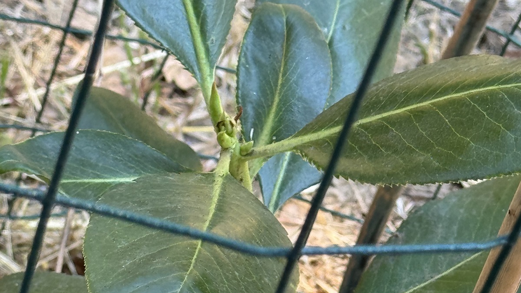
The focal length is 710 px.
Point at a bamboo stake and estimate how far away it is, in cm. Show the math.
Pixel: (370, 233)
Endpoints: (344, 292), (391, 186)
Apparent span = √((391 − 344)² + (292 − 186)²) = 116 px
Actual span ≈ 5.0 cm
Distance = focal length × actual span / apparent span = 710 × 5.0 / 116 = 30.6 cm
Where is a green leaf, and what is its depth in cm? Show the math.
Pixel: (177, 251)
Endpoints: (85, 241), (286, 235)
Apparent span = √((286 − 85)² + (241 − 235)²) = 201 px
Actual span ≈ 5.5 cm
Distance = focal length × actual span / apparent span = 710 × 5.5 / 201 = 19.4 cm
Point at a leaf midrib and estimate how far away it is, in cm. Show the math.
Pixel: (277, 94)
Endpoints: (265, 144), (283, 9)
Apparent span = √((283 − 265)² + (144 − 9)²) = 136 px
Actual span ≈ 4.8 cm
Distance = focal length × actual span / apparent span = 710 × 4.8 / 136 = 25.1 cm
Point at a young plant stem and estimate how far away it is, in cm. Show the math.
Pixel: (229, 140)
Endpoints: (212, 87), (249, 191)
Apparent span = √((249 − 212)² + (191 − 87)²) = 110 px
Actual span ≈ 3.6 cm
Distance = focal length × actual span / apparent span = 710 × 3.6 / 110 = 23.2 cm
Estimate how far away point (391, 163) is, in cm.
21.3
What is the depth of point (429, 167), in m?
0.209
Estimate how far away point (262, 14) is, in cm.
25.3
